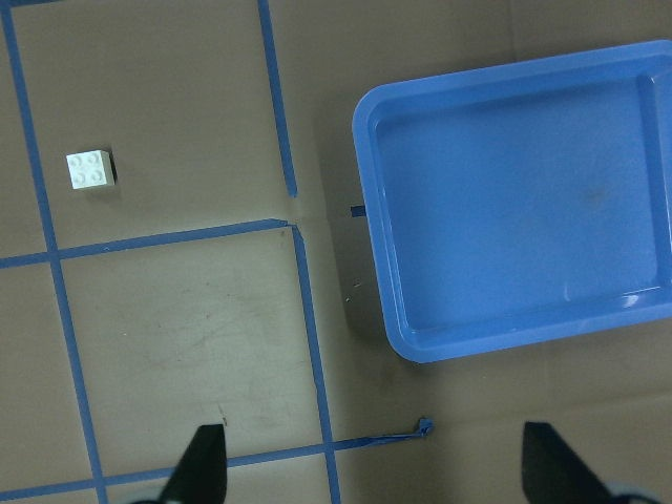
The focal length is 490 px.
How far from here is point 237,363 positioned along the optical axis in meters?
0.499

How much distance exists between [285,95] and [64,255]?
270 millimetres

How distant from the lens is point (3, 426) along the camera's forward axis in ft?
1.622

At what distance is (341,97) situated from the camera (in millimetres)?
478

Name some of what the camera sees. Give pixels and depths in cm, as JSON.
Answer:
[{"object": "tray", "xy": [520, 201], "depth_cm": 49.3}]

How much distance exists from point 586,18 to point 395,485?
518mm

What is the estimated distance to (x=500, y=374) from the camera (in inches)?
20.16

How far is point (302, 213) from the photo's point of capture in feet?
1.599

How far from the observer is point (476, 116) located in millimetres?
483

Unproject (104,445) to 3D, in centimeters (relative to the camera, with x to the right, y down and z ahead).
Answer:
(-24.4, 20.1, 50.1)

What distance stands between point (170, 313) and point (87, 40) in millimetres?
275

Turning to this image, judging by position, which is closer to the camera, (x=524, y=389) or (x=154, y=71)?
(x=154, y=71)

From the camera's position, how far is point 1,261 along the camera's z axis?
0.479m

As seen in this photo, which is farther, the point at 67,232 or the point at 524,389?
the point at 524,389

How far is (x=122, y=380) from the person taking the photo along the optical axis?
49.5 cm

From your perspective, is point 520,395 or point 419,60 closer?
point 419,60

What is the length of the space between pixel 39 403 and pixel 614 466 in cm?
61.3

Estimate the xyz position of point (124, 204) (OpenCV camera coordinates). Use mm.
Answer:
(-213, -46, 479)
